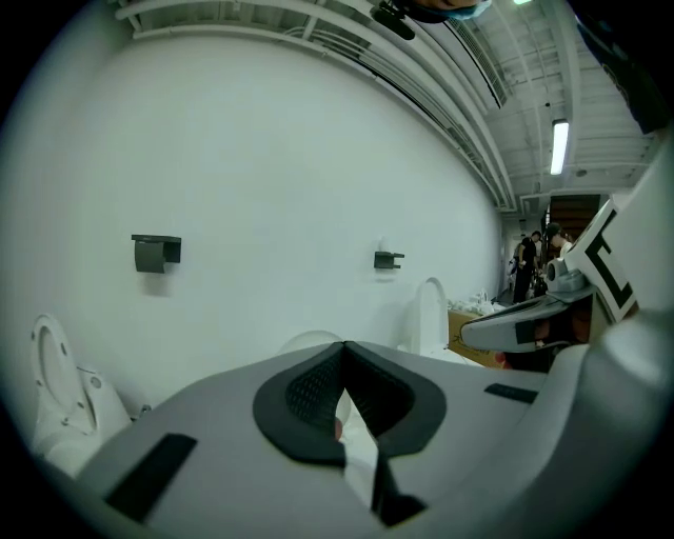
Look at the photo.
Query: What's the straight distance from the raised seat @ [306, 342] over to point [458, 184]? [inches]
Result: 85.9 in
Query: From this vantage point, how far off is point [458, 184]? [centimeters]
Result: 149.5 cm
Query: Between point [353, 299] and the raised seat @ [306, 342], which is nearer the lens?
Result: The raised seat @ [306, 342]
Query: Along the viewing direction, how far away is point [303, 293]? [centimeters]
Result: 73.1 cm
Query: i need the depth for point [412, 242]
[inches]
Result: 42.6 in
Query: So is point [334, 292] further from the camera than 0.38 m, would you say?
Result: Yes
